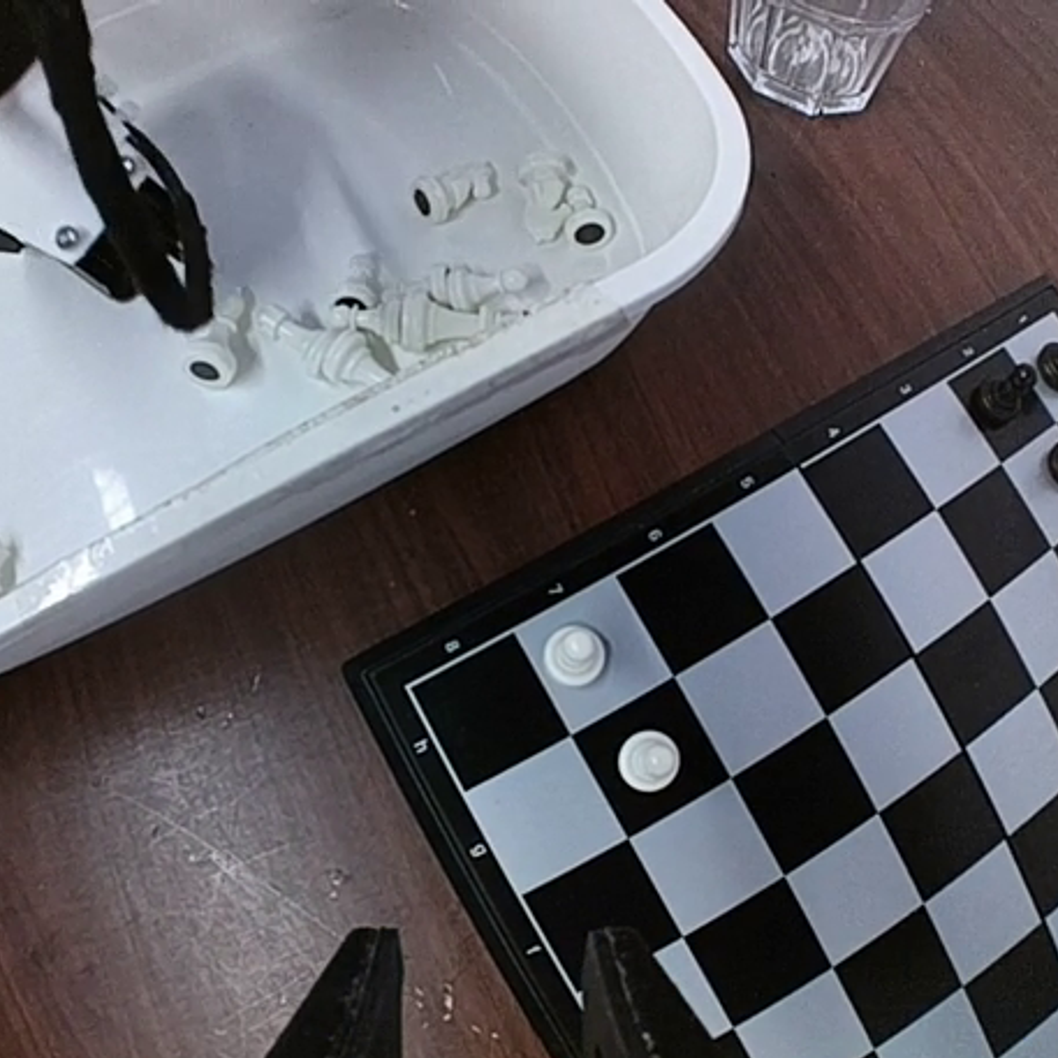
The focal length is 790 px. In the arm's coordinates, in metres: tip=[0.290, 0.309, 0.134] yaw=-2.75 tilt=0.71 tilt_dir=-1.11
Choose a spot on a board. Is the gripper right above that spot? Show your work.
Board: at (913, 873)
Spot straight below the gripper: (518, 876)
Error right in the picture ≈ 0.110 m
Error up in the picture ≈ -0.010 m
Picture right, in the arm's axes = (cos(yaw), sin(yaw)) = (cos(-2.75), sin(-2.75)) = (-0.924, -0.382)
Picture up, in the arm's axes = (-sin(yaw), cos(yaw)) = (0.382, -0.924)
Move = error right * picture right + error up * picture up = 0.110 * (-0.924, -0.382) + (-0.010) * (0.382, -0.924) = (-0.105, -0.033) m
New position = tip + move = (0.290, 0.309) + (-0.105, -0.033) = (0.185, 0.276) m
Distance to move = sqrt((-0.105)^2 + (-0.033)^2) = 0.110 m
Lined up (within 0.02 m)? 0.110 >= 0.02, so no
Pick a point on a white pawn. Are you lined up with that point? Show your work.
White pawn: at (438, 195)
Spot straight below the gripper: (518, 876)
Error right in the picture ≈ -0.020 m
Error up in the picture ≈ 0.212 m
Picture right, in the arm's axes = (cos(yaw), sin(yaw)) = (cos(-2.75), sin(-2.75)) = (-0.924, -0.382)
Picture up, in the arm's axes = (-sin(yaw), cos(yaw)) = (0.382, -0.924)
Move = error right * picture right + error up * picture up = -0.020 * (-0.924, -0.382) + 0.212 * (0.382, -0.924) = (0.099, -0.188) m
New position = tip + move = (0.290, 0.309) + (0.099, -0.188) = (0.389, 0.121) m
Distance to move = sqrt(0.099^2 + (-0.188)^2) = 0.212 m
Lined up (within 0.02 m)? 0.212 >= 0.02, so no
